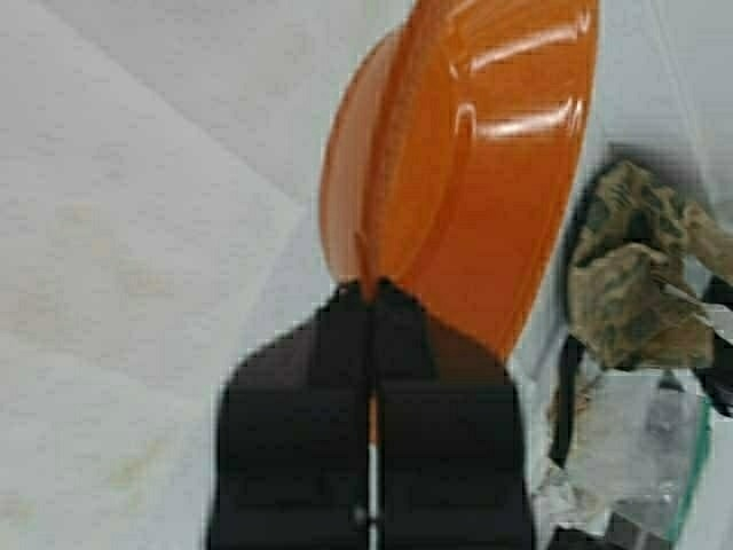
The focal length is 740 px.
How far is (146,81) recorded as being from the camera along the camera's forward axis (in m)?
0.370

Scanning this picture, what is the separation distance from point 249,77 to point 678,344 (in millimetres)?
686

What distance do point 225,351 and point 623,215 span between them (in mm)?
575

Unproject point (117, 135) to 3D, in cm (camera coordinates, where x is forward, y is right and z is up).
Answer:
(36.4, -14.1, 6.0)

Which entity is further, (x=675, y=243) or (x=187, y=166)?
(x=675, y=243)

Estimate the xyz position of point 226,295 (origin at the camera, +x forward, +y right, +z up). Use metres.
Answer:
(0.444, -0.105, -0.024)

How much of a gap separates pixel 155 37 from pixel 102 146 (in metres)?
0.061

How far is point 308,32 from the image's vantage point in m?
0.448

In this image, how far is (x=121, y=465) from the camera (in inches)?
16.23

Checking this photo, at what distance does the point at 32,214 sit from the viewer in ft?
1.115

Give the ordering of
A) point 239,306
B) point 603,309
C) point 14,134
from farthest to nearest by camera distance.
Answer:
1. point 603,309
2. point 239,306
3. point 14,134

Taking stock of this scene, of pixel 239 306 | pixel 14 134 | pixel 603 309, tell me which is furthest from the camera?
pixel 603 309

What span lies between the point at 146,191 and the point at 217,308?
89mm

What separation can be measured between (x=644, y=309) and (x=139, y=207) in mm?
699

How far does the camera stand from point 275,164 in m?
0.453

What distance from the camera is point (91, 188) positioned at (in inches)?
14.18

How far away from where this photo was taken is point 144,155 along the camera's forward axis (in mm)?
380

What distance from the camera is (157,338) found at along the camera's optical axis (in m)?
0.411

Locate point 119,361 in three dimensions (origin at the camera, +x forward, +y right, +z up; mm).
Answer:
(395, -151, -57)

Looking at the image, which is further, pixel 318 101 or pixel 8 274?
pixel 318 101

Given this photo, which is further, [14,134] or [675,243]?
[675,243]

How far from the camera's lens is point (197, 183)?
41.0cm

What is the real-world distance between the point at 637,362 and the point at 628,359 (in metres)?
0.013
